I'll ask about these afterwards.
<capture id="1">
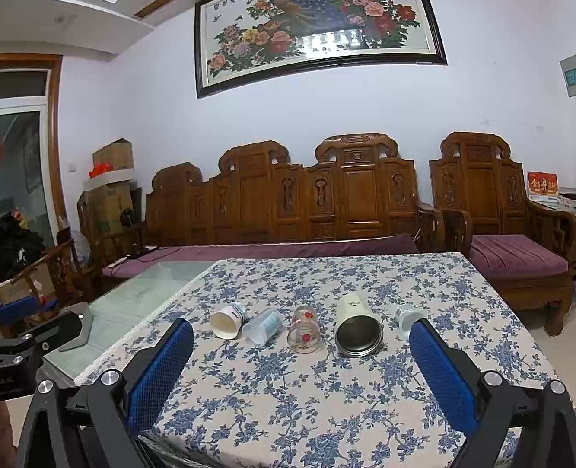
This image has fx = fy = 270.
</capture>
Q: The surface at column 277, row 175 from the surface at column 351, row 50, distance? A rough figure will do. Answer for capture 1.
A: The distance is about 1.0 m.
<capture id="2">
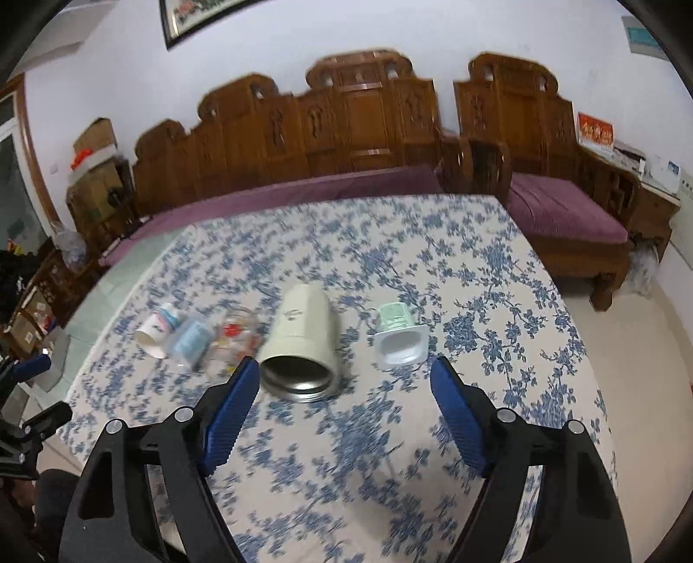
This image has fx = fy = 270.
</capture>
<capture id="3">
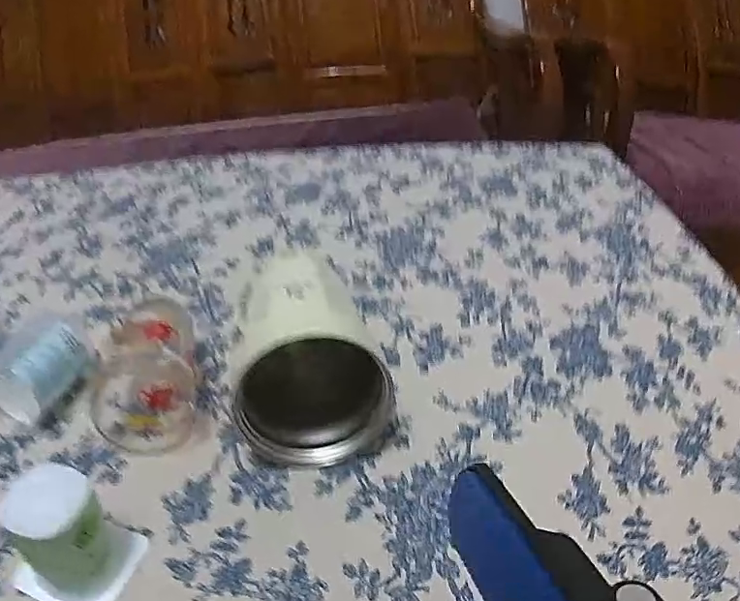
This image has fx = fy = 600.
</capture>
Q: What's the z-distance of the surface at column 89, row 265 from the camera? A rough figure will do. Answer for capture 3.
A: 0.6 m, roughly.
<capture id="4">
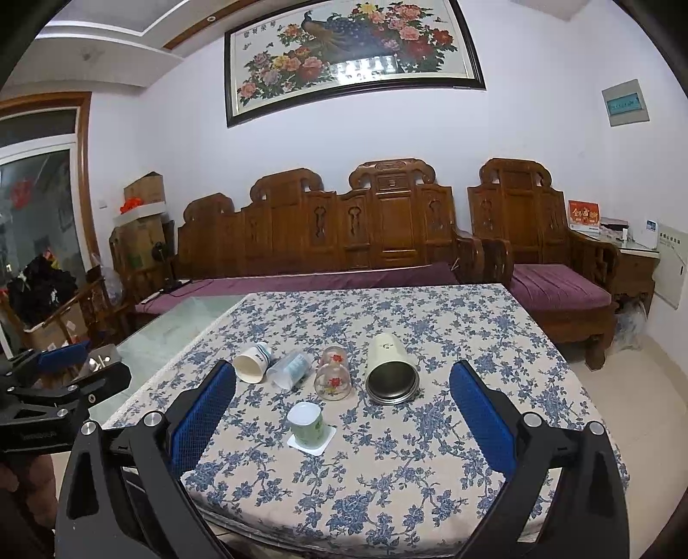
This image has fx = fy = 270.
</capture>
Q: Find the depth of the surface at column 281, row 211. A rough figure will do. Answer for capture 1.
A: It's 1.8 m away.
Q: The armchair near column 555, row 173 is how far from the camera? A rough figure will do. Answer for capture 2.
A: Roughly 1.0 m.
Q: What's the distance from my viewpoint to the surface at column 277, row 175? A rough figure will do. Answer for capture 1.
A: 1.8 m, roughly.
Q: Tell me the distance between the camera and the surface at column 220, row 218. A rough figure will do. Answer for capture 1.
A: I'd say 1.9 m.
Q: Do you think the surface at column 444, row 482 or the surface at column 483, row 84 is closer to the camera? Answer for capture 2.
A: Looks like the surface at column 444, row 482.
